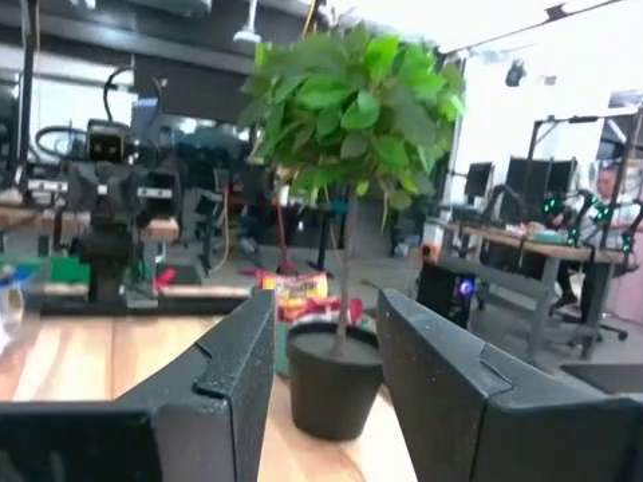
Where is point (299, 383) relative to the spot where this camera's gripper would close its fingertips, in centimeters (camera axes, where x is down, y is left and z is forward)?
(12.9, 2.7, 34.1)

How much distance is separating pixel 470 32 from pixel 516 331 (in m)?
2.52

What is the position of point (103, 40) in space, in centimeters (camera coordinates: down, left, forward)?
(-182.3, 198.3, 383.0)

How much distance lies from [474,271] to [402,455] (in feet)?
10.59

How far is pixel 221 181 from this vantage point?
13.162 feet

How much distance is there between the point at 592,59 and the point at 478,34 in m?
1.82

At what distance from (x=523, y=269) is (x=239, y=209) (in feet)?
8.47

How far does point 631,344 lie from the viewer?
151.33 inches

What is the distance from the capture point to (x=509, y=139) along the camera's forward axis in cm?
490.6

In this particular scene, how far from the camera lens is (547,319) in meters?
3.30

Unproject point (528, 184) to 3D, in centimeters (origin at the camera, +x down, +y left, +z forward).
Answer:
(-47.9, -173.3, 377.7)

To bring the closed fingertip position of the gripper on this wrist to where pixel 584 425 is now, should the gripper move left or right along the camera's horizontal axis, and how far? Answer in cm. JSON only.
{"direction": "right", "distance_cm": 2.2}

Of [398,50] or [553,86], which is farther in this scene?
[553,86]

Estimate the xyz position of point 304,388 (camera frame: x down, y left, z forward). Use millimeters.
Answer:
(151, 18, 447)

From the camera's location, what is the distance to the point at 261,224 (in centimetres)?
445.5

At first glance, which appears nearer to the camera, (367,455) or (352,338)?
(367,455)

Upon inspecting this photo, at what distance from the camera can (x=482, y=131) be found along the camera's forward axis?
16.209 feet

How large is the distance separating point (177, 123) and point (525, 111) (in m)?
3.68

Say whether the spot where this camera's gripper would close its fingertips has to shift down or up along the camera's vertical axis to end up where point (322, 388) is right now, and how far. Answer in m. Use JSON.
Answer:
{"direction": "down", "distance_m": 0.129}

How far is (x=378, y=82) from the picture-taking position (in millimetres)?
380

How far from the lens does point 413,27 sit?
3869 mm

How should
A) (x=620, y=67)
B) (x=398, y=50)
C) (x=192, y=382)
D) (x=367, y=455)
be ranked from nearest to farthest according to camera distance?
1. (x=192, y=382)
2. (x=398, y=50)
3. (x=367, y=455)
4. (x=620, y=67)

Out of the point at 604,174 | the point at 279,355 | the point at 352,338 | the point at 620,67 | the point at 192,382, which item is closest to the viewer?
the point at 192,382

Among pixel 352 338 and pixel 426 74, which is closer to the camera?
pixel 426 74

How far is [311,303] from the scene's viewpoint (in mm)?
675

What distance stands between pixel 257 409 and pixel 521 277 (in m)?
3.47

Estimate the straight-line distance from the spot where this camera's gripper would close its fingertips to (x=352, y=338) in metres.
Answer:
0.42
